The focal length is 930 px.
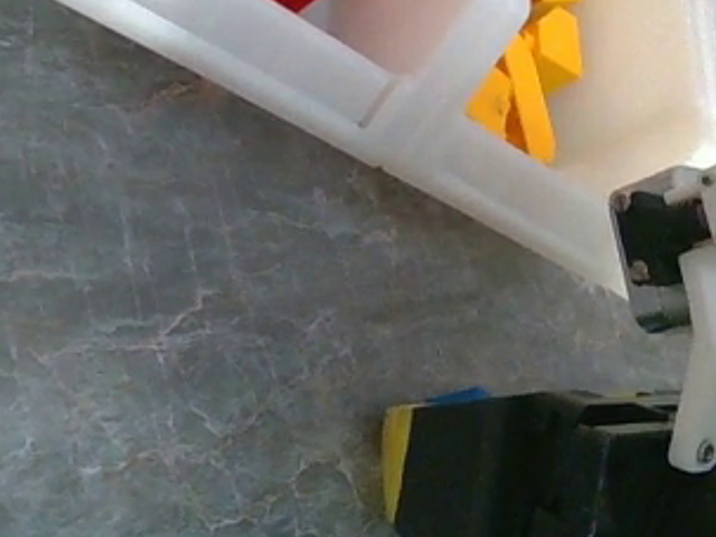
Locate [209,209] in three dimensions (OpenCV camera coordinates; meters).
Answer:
(-0.046, -0.019, 0.286)

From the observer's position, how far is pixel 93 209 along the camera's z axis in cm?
25.8

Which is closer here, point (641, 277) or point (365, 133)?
point (641, 277)

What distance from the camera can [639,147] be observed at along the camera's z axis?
1.219ft

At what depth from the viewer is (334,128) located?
11.29 inches

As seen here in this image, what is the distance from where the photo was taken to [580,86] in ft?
1.34

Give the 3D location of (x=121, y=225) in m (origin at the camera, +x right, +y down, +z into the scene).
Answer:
(-0.067, -0.012, 0.263)

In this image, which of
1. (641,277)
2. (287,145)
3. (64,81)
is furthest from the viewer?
(287,145)

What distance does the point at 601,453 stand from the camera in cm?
21.4

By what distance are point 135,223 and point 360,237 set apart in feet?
0.29

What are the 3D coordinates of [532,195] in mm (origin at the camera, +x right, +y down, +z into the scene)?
(62, -27, 334)

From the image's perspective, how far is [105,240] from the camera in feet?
0.85

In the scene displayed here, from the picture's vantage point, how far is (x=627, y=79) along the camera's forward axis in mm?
389

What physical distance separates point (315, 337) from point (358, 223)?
49 millimetres

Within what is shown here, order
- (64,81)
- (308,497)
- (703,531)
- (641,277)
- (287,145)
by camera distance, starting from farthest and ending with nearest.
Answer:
(287,145), (308,497), (64,81), (641,277), (703,531)

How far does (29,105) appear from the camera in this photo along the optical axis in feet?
0.83

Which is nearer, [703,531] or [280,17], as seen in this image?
[703,531]

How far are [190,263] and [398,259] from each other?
8.9 cm

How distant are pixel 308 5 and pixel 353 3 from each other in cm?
2.6

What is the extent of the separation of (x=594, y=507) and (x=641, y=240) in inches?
2.74

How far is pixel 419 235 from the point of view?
349 millimetres

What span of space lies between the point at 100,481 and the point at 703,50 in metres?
0.28

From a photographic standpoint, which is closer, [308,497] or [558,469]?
[558,469]
